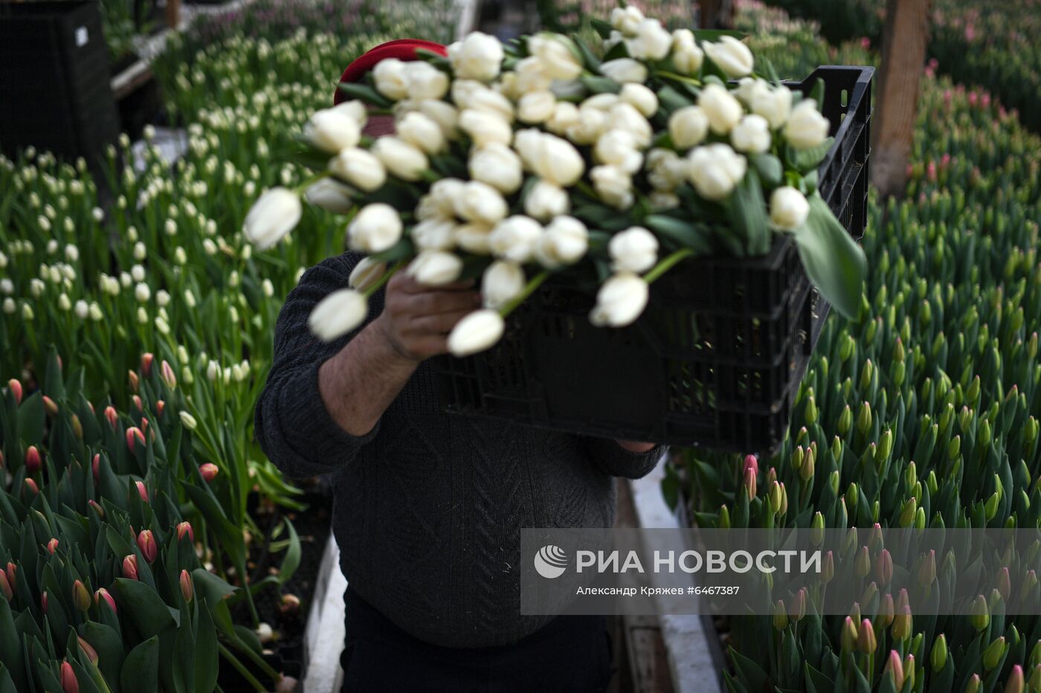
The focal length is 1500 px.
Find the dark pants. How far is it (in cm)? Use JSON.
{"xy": [478, 666], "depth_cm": 232.0}
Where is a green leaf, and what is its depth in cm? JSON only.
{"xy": [832, 258], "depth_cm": 172.6}
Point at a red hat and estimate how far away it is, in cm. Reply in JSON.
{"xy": [382, 53], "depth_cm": 204.9}
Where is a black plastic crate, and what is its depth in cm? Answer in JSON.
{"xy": [682, 331], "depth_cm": 178.0}
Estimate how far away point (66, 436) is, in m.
2.637
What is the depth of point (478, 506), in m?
2.206
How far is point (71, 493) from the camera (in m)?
2.447
